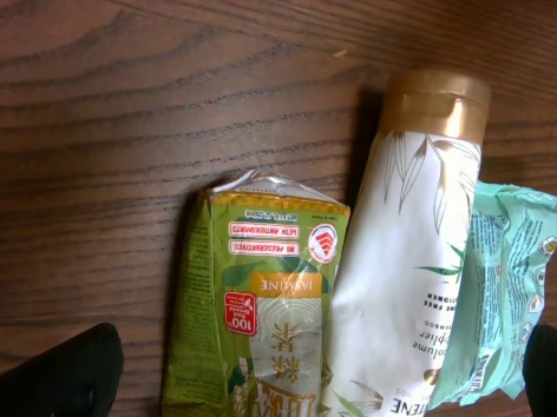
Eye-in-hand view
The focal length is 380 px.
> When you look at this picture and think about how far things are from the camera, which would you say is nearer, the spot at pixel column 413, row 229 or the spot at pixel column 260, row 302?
the spot at pixel column 260, row 302
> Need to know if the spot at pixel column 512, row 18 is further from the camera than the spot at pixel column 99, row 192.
yep
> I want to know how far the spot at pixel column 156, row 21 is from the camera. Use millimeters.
162 millimeters
